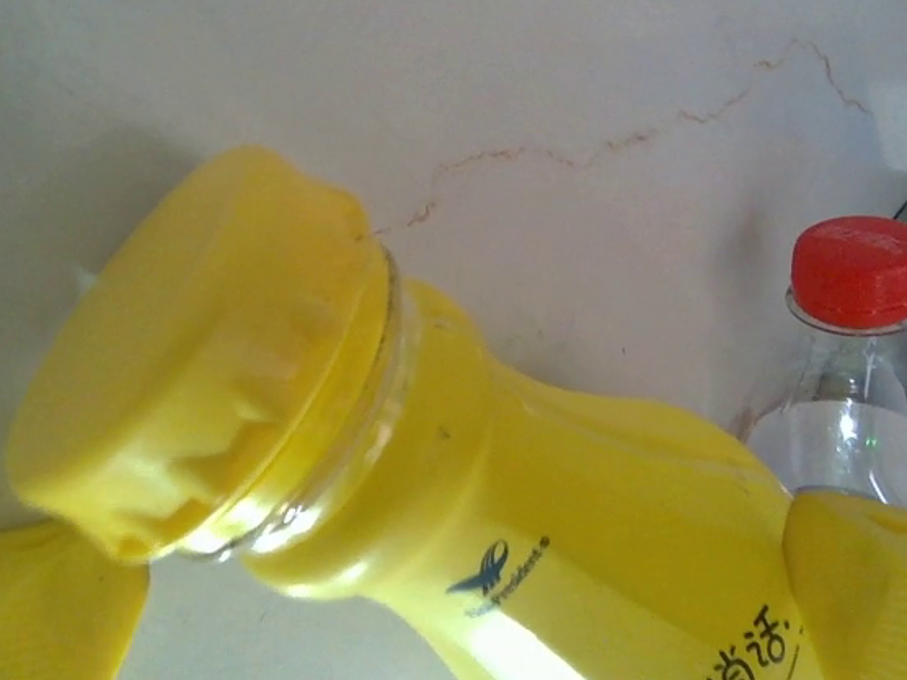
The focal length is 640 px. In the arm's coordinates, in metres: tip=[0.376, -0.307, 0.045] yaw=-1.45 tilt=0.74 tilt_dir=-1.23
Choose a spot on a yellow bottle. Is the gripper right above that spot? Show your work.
Yellow bottle: at (519, 522)
Going straight down, the gripper lands at: (456, 527)
Error right in the picture ≈ -0.001 m
Error up in the picture ≈ 0.008 m
Picture right, in the arm's axes = (cos(yaw), sin(yaw)) = (cos(-1.45), sin(-1.45)) = (0.121, -0.993)
Picture up, in the arm's axes = (-sin(yaw), cos(yaw)) = (0.993, 0.121)
Move = error right × picture right + error up × picture up = -0.001 × (0.121, -0.993) + 0.008 × (0.993, 0.121) = (0.008, 0.002) m
New position = tip + move = (0.376, -0.307) + (0.008, 0.002) = (0.384, -0.305) m
Distance to move = √(0.008² + 0.002²) = 0.008 m
Lined up (within 0.02 m)? 0.008 < 0.02, so yes
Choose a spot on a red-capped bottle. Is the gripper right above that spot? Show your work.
Red-capped bottle: at (853, 419)
Going straight down, the gripper lands at: (456, 527)
Error right in the picture ≈ 0.122 m
Error up in the picture ≈ -0.022 m (as if seen from straight overhead; perspective puts the point's pixel above the landing spot)
Picture right, in the arm's axes = (cos(yaw), sin(yaw)) = (cos(-1.45), sin(-1.45)) = (0.121, -0.993)
Picture up, in the arm's axes = (-sin(yaw), cos(yaw)) = (0.993, 0.121)
Move = error right × picture right + error up × picture up = 0.122 × (0.121, -0.993) + (-0.022) × (0.993, 0.121) = (-0.007, -0.124) m
New position = tip + move = (0.376, -0.307) + (-0.007, -0.124) = (0.369, -0.431) m
Distance to move = √((-0.007)² + (-0.124)²) = 0.124 m
Lined up (within 0.02 m)? 0.124 ≥ 0.02, so no
